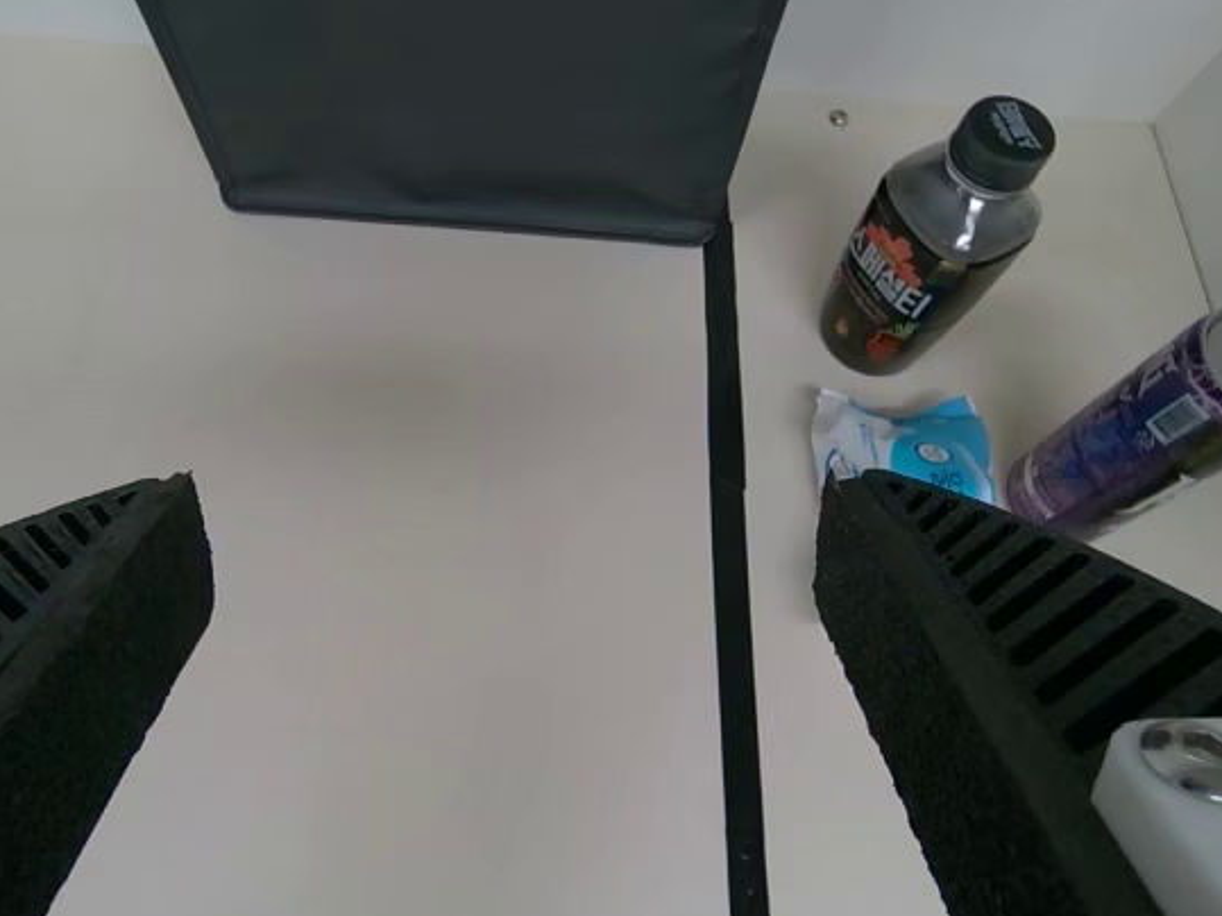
Depth estimate for the bottle at column 951, row 216, please. Answer in a sentence.
The bottle at column 951, row 216 sits 16 in from the camera.
Determine the length of the bottle at column 951, row 216. Answer in a sentence.
The span of the bottle at column 951, row 216 along its longest direction is 6 in.
What's the camera depth reading for the can at column 1214, row 397? Answer in a sentence.
From where the picture was taken, the can at column 1214, row 397 is about 14 in away.
How far apart, point to point, are the can at column 1214, row 397 and the bottle at column 951, row 216? Answer in a sentence.
The distance of the can at column 1214, row 397 from the bottle at column 951, row 216 is about 5 in.
From where this photo was taken, how far away is the blue-white packet? Answer in a sentence.
The blue-white packet sits 17 in from the camera.
How wide is the bottle at column 951, row 216, for grasping purposes? Answer in a sentence.
For the bottle at column 951, row 216, the width is 3 in.
